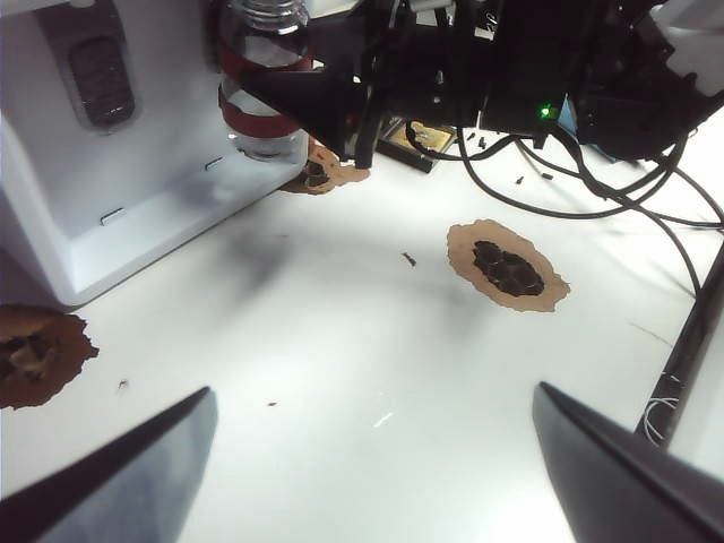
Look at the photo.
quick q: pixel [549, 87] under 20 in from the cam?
Yes
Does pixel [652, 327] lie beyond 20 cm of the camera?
Yes
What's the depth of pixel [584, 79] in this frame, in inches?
Around 10.5 in
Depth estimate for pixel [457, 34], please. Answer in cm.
Around 28.5 cm
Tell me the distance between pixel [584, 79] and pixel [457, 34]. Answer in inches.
Around 2.8 in
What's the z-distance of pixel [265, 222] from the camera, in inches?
Around 17.7 in
